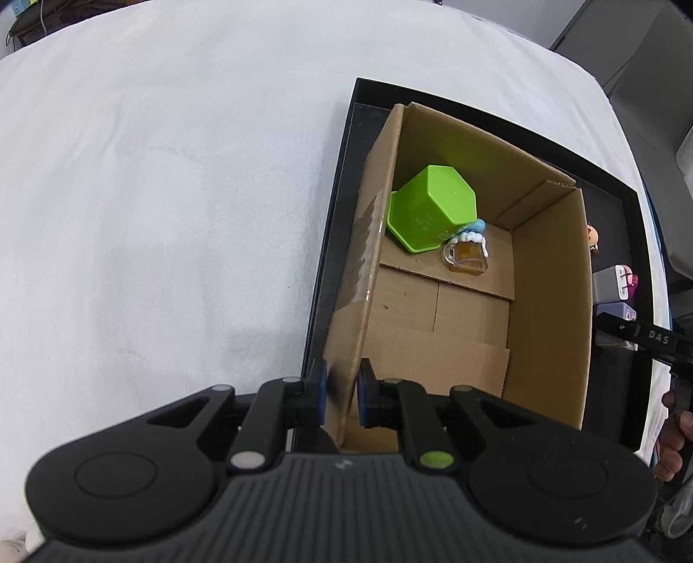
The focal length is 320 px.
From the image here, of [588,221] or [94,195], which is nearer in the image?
[94,195]

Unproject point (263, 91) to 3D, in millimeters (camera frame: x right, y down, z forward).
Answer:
(-85, -211, 289)

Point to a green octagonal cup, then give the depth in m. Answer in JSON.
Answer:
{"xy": [433, 204], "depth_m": 0.200}

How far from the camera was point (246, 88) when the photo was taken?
0.288 m

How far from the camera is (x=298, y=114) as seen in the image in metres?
0.285

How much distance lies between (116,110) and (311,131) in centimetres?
24.2

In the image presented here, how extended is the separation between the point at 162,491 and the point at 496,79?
0.521m

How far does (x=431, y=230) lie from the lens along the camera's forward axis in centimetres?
21.6

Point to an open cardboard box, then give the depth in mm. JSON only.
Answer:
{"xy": [550, 303], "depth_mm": 204}

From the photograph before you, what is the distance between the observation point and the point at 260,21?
32.2cm

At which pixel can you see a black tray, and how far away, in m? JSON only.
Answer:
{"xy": [329, 243], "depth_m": 0.253}

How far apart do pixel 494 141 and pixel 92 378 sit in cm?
35.1

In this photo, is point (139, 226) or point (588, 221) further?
point (588, 221)

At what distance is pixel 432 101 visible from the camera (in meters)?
0.279

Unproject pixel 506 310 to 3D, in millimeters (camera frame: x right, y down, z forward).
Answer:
(139, 16, 253)

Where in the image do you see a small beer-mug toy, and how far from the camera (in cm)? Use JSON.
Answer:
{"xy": [466, 256], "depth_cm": 24.0}

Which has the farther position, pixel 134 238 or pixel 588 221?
pixel 588 221

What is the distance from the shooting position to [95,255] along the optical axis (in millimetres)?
226

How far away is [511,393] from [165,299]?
11.10 inches

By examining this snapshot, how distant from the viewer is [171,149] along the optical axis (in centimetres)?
25.9

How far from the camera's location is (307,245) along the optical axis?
0.254 meters
